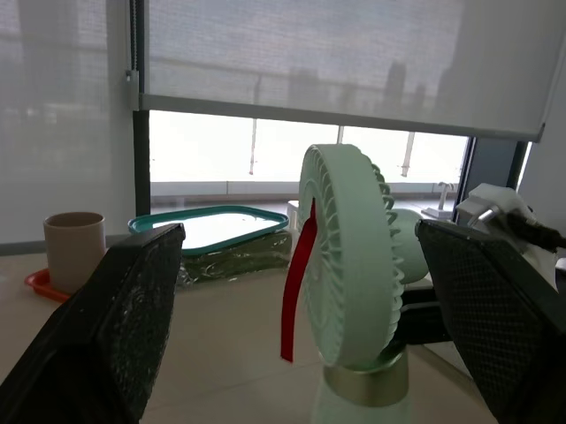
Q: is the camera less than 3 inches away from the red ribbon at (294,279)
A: No
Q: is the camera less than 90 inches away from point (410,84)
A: Yes
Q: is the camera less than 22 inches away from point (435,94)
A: No
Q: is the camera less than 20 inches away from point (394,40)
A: No
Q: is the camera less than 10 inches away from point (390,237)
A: Yes
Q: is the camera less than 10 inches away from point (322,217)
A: Yes
